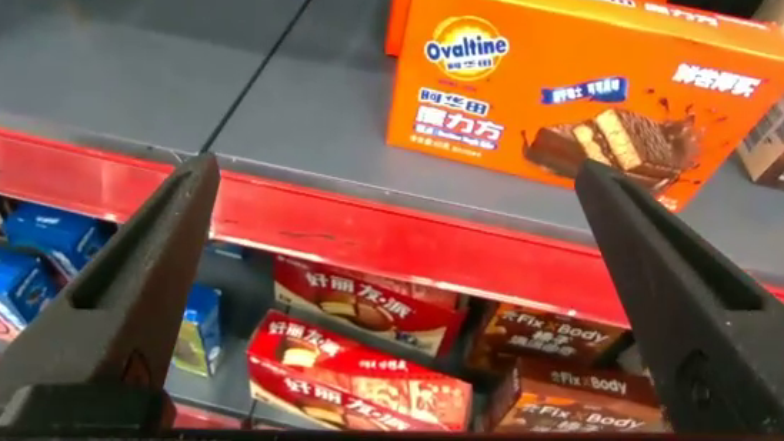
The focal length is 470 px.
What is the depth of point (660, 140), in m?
0.244
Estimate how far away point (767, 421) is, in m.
0.063
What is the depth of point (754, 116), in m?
0.223
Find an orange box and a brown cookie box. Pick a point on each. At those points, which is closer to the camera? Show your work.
Orange box: pixel (559, 74), depth ≈ 23.5 cm
Brown cookie box: pixel (556, 397), depth ≈ 44.9 cm
Depths: 23.5 < 44.9
Closer to the camera: orange box
